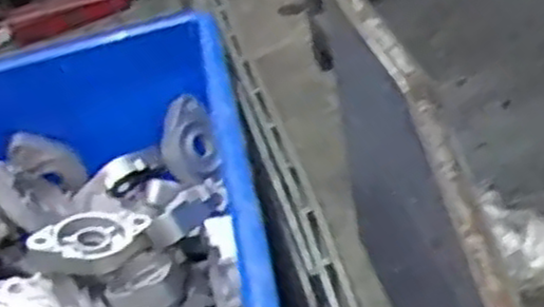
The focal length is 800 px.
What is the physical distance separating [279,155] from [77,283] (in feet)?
0.772

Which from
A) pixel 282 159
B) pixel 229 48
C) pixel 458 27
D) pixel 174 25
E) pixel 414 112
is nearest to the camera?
pixel 414 112

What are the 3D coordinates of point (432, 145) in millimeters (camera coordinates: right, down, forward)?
(83, -4, 413)

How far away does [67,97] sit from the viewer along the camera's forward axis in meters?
0.798

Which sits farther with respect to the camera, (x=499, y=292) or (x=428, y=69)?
(x=428, y=69)

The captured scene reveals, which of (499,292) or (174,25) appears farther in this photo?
(174,25)

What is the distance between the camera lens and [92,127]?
0.831 m

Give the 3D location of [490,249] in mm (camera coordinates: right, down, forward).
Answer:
(107, 47, 391)

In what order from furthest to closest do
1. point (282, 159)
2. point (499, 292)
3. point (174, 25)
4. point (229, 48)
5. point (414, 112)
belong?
point (174, 25)
point (229, 48)
point (282, 159)
point (414, 112)
point (499, 292)

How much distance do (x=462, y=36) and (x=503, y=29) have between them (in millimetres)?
32

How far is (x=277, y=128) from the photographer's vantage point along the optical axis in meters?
0.547

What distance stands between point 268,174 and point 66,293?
23.5 centimetres

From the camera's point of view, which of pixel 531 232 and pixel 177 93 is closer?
pixel 531 232

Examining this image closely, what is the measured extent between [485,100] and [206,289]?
0.274 meters

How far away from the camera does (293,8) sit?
8.835 feet

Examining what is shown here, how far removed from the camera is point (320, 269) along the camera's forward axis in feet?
1.428

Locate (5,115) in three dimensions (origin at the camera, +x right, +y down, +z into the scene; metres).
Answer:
(-0.267, -0.038, 0.815)

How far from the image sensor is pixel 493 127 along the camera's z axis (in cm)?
66.0

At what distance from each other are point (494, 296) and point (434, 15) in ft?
0.869

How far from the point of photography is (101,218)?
69.7cm

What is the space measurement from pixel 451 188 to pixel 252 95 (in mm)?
233

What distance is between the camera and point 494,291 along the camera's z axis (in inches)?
15.00

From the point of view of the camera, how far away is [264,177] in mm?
529
